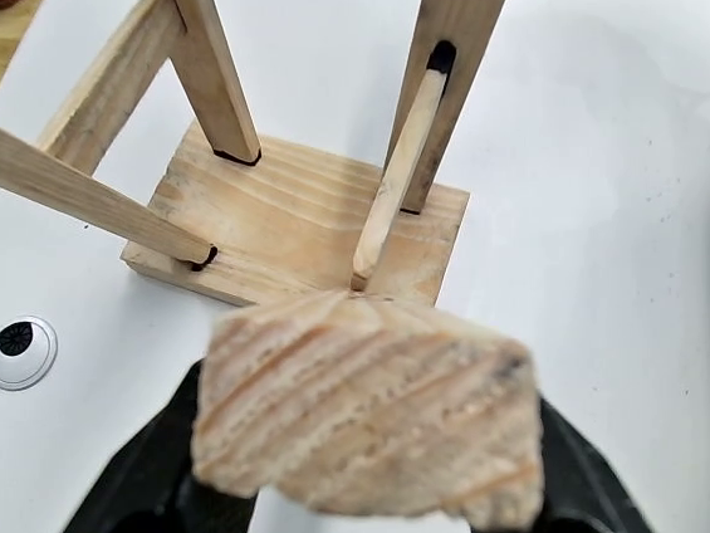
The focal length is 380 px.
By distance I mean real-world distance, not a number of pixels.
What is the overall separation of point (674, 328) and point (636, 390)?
5.7cm

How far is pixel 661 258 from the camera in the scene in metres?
0.300

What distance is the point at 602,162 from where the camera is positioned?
328 mm

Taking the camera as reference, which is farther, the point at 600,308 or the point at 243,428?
the point at 600,308

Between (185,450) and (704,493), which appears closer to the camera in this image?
(185,450)

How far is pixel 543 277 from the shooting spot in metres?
0.297

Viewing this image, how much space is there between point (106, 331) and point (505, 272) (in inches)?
12.53

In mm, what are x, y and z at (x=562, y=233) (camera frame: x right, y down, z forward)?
(164, -25, 309)

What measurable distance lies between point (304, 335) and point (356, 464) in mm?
21

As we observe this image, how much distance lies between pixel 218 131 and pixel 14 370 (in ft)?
0.806

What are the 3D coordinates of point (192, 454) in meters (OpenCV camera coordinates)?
(-0.026, 0.030, 0.057)

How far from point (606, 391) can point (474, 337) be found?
27.5 centimetres

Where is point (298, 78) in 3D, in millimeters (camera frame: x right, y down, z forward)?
(-52, -170, 367)

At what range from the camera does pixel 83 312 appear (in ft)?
0.993

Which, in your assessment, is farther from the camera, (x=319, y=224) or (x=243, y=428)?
(x=319, y=224)

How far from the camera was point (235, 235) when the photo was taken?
28.5 cm

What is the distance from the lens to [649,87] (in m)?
0.352

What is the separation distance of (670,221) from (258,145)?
32.9 cm

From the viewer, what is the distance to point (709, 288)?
291 millimetres

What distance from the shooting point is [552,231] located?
12.17 inches

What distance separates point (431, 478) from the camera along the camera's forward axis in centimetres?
5.2
